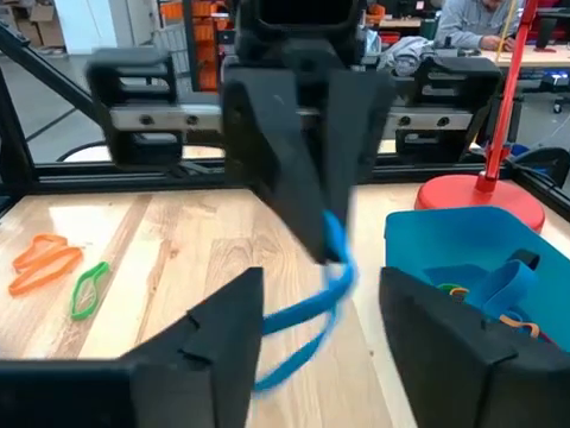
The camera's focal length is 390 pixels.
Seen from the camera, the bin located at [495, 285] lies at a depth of 342 mm.
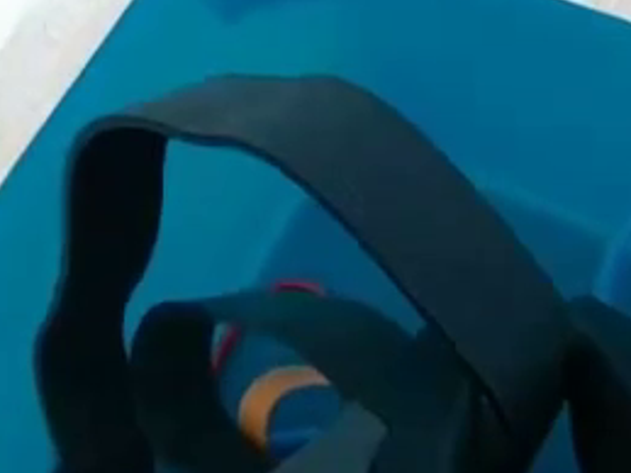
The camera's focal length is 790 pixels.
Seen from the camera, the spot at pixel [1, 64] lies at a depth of 223 mm.
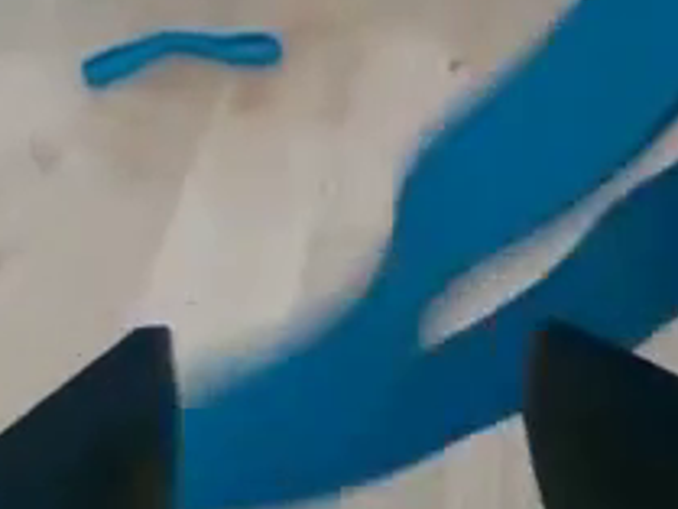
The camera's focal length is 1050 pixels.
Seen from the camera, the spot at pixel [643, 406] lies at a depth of 86 mm.
